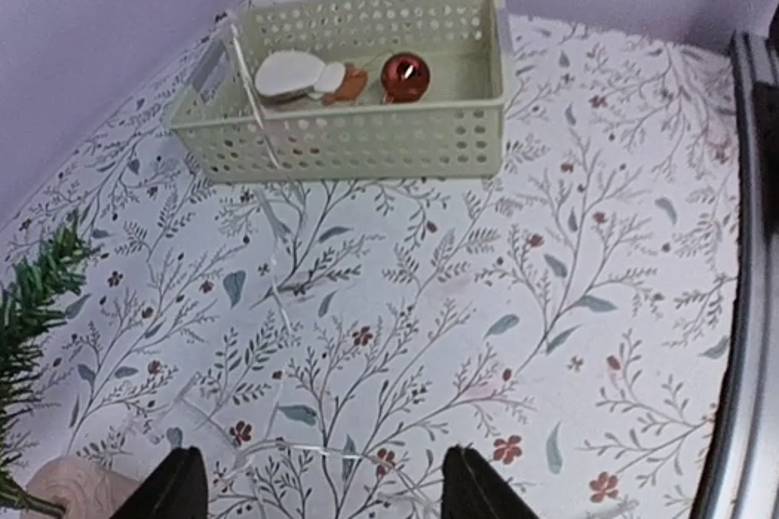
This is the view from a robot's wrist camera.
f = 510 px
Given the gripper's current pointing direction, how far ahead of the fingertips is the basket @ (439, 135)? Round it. 29 centimeters
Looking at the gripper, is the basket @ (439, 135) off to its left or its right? right
